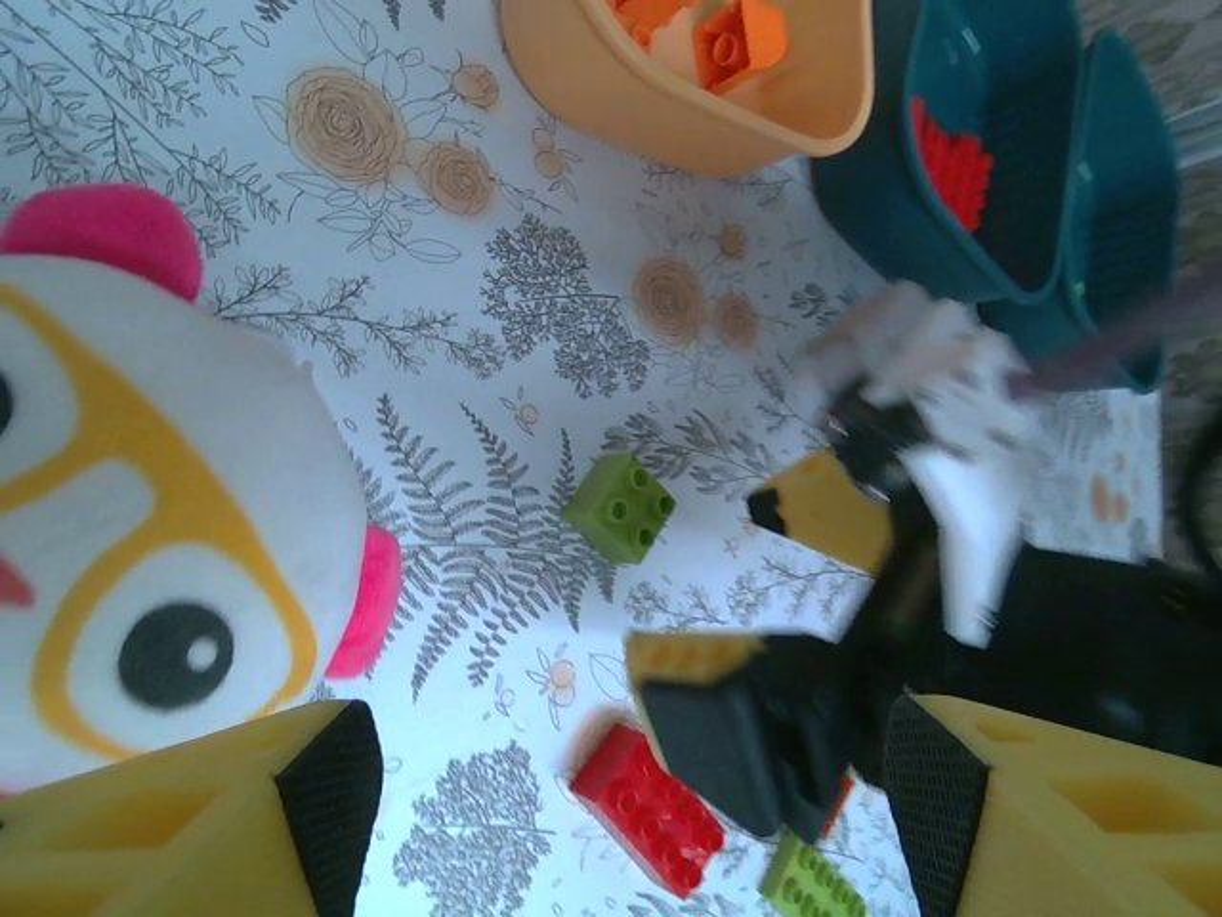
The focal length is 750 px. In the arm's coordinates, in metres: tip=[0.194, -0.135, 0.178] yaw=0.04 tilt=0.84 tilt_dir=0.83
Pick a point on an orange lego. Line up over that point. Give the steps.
Orange lego: at (745, 39)
Where the gripper would land: (346, 643)
Offset right in the image: about 0.175 m
Offset up in the image: about 0.245 m
Image right, in the arm's axes = (cos(yaw), sin(yaw)) = (cos(0.04), sin(0.04)) = (0.999, 0.040)
Image up, in the arm's axes = (-sin(yaw), cos(yaw)) = (-0.040, 0.999)
Move = offset right * image right + offset up * image up = 0.175 * (0.999, 0.040) + 0.245 * (-0.040, 0.999) = (0.165, 0.252) m
Target = tip + move = (0.194, -0.135) + (0.165, 0.252) = (0.359, 0.117) m
Length of the move = sqrt(0.165^2 + 0.252^2) = 0.301 m
Lined up already (within 0.02 m)? 0.301 >= 0.02, so no
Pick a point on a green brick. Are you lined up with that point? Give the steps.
Green brick: at (621, 507)
Where the gripper would land: (346, 643)
Offset right in the image: about 0.113 m
Offset up in the image: about 0.037 m
Image right, in the arm's axes = (cos(yaw), sin(yaw)) = (cos(0.04), sin(0.04)) = (0.999, 0.040)
Image up, in the arm's axes = (-sin(yaw), cos(yaw)) = (-0.040, 0.999)
Move = offset right * image right + offset up * image up = 0.113 * (0.999, 0.040) + 0.037 * (-0.040, 0.999) = (0.111, 0.041) m
Target = tip + move = (0.194, -0.135) + (0.111, 0.041) = (0.305, -0.094) m
Length of the move = sqrt(0.111^2 + 0.041^2) = 0.118 m
Lined up (within 0.02 m)? 0.118 >= 0.02, so no
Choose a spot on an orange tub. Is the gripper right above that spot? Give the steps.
Orange tub: at (579, 62)
Where the gripper would land: (346, 643)
Offset right in the image: about 0.080 m
Offset up in the image: about 0.191 m
Image right, in the arm's axes = (cos(yaw), sin(yaw)) = (cos(0.04), sin(0.04)) = (0.999, 0.040)
Image up, in the arm's axes = (-sin(yaw), cos(yaw)) = (-0.040, 0.999)
Move = offset right * image right + offset up * image up = 0.080 * (0.999, 0.040) + 0.191 * (-0.040, 0.999) = (0.072, 0.194) m
Target = tip + move = (0.194, -0.135) + (0.072, 0.194) = (0.266, 0.059) m
Length of the move = sqrt(0.072^2 + 0.194^2) = 0.207 m
Lined up (within 0.02 m)? 0.207 >= 0.02, so no
